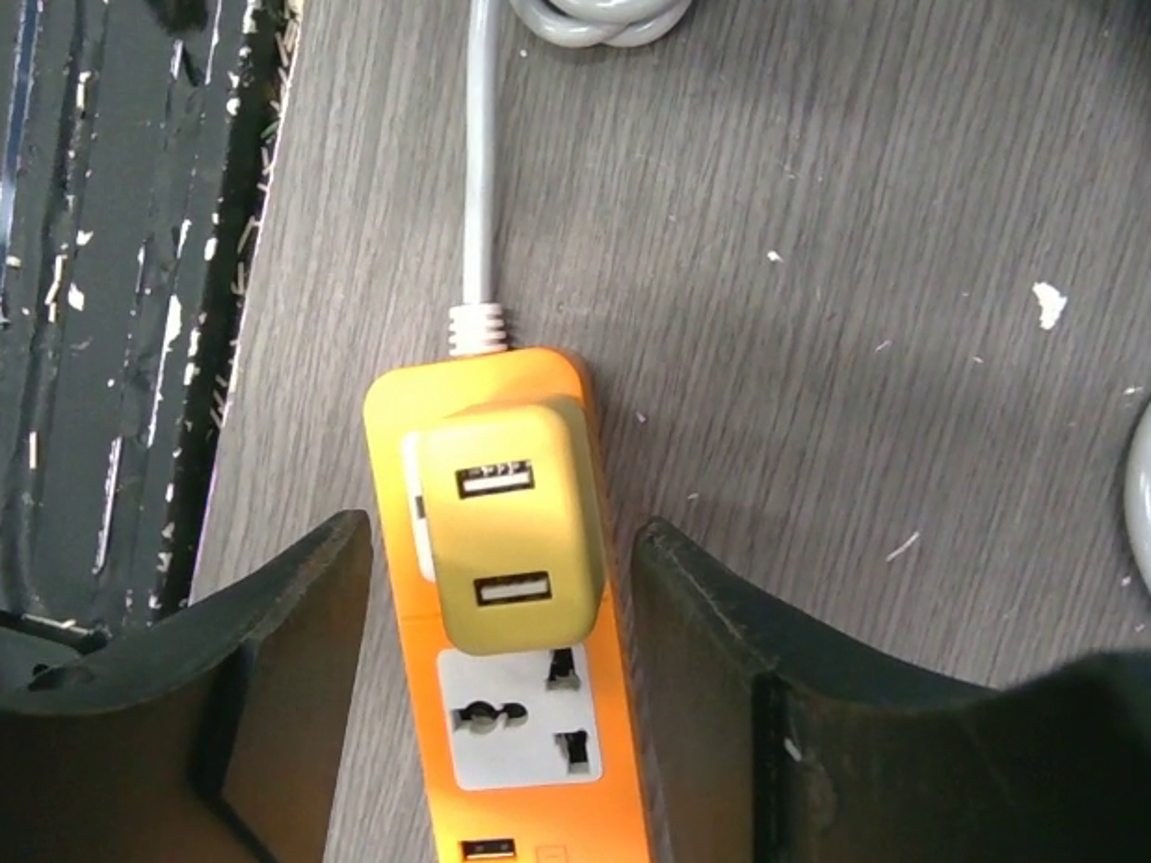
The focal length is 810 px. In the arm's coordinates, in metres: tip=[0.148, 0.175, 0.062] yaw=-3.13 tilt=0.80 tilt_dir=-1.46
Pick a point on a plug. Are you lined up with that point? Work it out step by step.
Plug: pixel (504, 527)
Spot straight below the gripper: (494, 531)
Error right in the image ≈ 0.004 m
Error up in the image ≈ 0.005 m
Image right, in the arm's axes = (cos(yaw), sin(yaw)) = (cos(-3.13), sin(-3.13)) = (-1.000, -0.012)
Image up, in the arm's axes = (-sin(yaw), cos(yaw)) = (0.012, -1.000)
Move = error right · image right + error up · image up = 0.004 · (-1.000, -0.012) + 0.005 · (0.012, -1.000) = (-0.004, -0.005) m
Target = tip + move = (0.148, 0.175) + (-0.004, -0.005) = (0.144, 0.170) m
Length of the move = √((-0.004)² + (-0.005)²) = 0.006 m
Lined up (within 0.02 m)? 0.006 < 0.02, so yes
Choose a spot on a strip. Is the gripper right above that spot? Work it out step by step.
Strip: pixel (523, 722)
Spot straight below the gripper: (494, 531)
Error right in the image ≈ 0.003 m
Error up in the image ≈ -0.049 m
Image right, in the arm's axes = (cos(yaw), sin(yaw)) = (cos(-3.13), sin(-3.13)) = (-1.000, -0.012)
Image up, in the arm's axes = (-sin(yaw), cos(yaw)) = (0.012, -1.000)
Move = error right · image right + error up · image up = 0.003 · (-1.000, -0.012) + (-0.049) · (0.012, -1.000) = (-0.004, 0.049) m
Target = tip + move = (0.148, 0.175) + (-0.004, 0.049) = (0.144, 0.224) m
Length of the move = √((-0.004)² + 0.049²) = 0.049 m
Lined up (within 0.02 m)? 0.049 ≥ 0.02, so no
